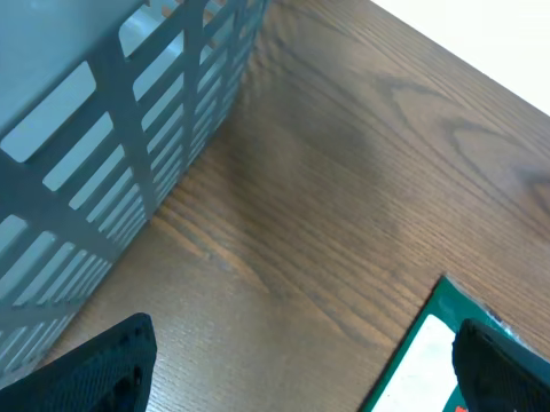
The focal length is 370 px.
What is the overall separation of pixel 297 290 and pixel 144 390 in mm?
233

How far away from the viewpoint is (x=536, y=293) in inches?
14.46

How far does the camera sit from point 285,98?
37.4 cm

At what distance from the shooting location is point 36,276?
0.454 feet

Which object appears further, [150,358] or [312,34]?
[312,34]

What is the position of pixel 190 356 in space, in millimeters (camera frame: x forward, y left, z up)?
(294, 65, -117)

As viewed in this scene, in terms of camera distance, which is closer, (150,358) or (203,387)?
(150,358)

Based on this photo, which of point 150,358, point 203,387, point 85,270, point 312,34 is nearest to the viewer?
point 150,358

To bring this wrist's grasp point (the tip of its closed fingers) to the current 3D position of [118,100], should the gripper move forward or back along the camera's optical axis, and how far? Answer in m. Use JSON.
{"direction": "forward", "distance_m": 0.020}

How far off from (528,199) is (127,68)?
0.439m

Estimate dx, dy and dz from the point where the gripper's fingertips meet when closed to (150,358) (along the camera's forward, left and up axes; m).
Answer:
(0.008, 0.040, -0.008)

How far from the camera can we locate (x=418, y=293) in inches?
13.51

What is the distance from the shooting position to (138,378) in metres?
0.093

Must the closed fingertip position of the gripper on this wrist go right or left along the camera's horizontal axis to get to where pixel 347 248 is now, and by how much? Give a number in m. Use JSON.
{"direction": "right", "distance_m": 0.062}

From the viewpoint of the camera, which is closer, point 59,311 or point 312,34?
point 59,311

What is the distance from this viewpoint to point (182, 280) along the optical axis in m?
0.308

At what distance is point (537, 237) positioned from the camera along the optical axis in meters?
0.386

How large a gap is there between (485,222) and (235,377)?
0.292 metres

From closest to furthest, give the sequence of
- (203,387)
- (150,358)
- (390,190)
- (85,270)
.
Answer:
1. (150,358)
2. (85,270)
3. (203,387)
4. (390,190)

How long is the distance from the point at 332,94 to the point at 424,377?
285 mm

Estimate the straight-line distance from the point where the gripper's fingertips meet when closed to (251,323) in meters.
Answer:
0.224

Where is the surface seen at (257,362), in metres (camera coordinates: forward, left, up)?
(0.301, 0.014, -0.126)

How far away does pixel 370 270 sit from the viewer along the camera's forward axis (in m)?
0.340

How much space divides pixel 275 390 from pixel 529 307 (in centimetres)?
27.3

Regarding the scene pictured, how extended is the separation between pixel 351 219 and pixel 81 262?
0.771ft

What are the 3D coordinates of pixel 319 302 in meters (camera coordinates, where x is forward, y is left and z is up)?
(0.323, -0.039, -0.085)

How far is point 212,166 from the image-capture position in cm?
34.0
